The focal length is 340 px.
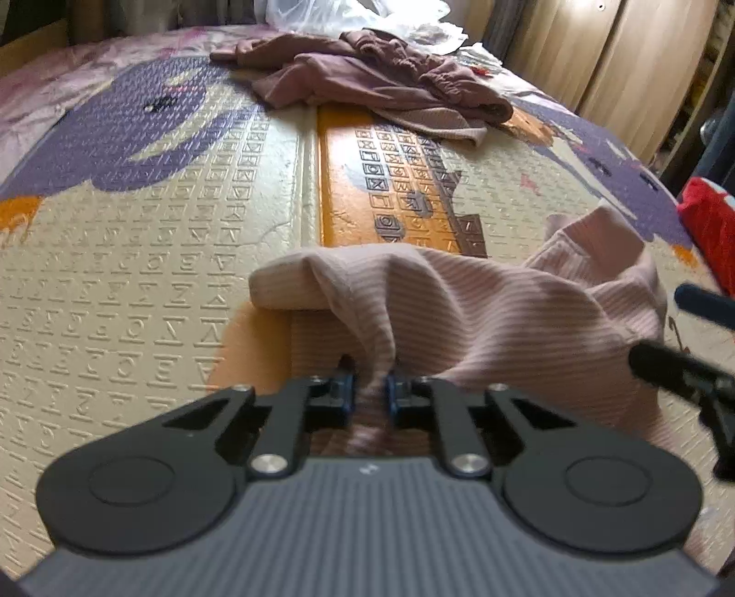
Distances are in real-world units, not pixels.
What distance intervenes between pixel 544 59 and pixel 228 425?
6.169 ft

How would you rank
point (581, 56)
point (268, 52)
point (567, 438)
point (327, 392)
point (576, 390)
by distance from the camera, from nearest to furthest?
point (567, 438), point (327, 392), point (576, 390), point (268, 52), point (581, 56)

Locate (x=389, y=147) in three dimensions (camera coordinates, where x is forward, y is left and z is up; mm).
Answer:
(351, -23, 147)

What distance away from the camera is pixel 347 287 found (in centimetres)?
13.9

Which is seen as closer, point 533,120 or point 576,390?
point 576,390

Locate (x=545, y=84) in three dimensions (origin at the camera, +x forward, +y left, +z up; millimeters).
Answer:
(1289, -857, 963)

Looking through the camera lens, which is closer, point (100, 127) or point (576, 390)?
point (576, 390)

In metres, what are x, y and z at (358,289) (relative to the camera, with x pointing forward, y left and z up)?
(0.139, 0.004, -0.003)

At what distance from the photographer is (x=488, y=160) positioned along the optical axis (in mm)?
381

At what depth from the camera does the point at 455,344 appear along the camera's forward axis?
151 mm

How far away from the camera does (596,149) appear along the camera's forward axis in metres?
0.548

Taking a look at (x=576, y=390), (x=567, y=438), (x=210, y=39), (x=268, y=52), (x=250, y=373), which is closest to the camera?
(x=567, y=438)

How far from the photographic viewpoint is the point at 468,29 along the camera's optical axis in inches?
56.83

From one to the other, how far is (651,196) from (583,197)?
279mm

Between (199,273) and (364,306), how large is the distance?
12.7 cm

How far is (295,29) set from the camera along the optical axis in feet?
2.698

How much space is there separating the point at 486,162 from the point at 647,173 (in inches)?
21.47

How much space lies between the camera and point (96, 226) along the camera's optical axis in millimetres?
204

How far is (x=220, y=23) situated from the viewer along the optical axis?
1.016 m

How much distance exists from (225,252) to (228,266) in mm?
13

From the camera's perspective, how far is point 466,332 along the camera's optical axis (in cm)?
15.3

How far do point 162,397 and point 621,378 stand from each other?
0.232 metres
